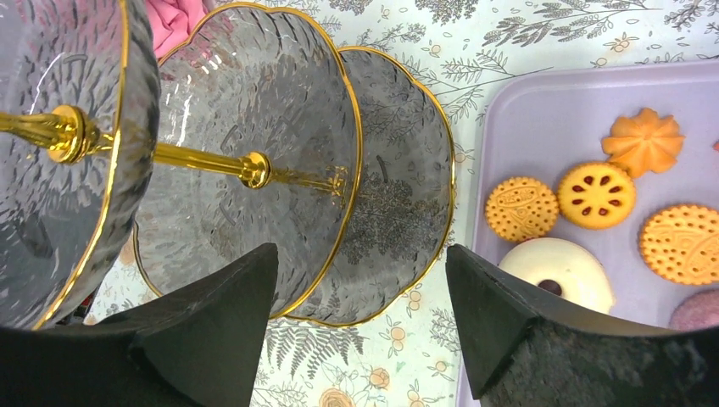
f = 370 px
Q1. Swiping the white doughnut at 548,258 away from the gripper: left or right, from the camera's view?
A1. Right.

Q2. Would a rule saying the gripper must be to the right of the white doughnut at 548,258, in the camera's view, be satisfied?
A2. No.

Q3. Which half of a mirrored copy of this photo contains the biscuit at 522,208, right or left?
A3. Left.

